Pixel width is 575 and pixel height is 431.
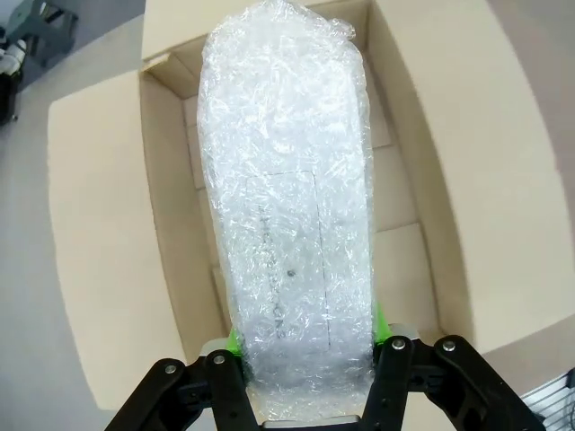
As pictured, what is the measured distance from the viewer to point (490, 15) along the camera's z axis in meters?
0.231

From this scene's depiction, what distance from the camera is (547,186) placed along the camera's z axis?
8.69 inches

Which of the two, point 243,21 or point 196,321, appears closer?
point 243,21

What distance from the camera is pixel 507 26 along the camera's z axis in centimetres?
32.9

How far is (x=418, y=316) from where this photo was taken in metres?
0.338

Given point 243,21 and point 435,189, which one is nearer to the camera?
point 243,21

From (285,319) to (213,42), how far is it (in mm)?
93

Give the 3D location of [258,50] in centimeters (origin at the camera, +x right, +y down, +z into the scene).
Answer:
(-0.9, -5.1, 8.8)

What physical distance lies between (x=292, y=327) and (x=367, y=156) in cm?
6.1

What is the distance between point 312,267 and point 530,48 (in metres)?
0.485

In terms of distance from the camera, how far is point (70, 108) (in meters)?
0.284

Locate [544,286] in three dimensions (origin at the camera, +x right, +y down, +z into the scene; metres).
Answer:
(0.228, 0.060, 0.219)

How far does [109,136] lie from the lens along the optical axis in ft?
0.929

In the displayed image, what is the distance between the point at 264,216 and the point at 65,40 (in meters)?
2.163

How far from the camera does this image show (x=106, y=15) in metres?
1.457

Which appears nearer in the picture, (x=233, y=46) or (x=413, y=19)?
(x=233, y=46)

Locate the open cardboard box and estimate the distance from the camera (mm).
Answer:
(423, 180), 295 mm

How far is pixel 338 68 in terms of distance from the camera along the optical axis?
88 millimetres
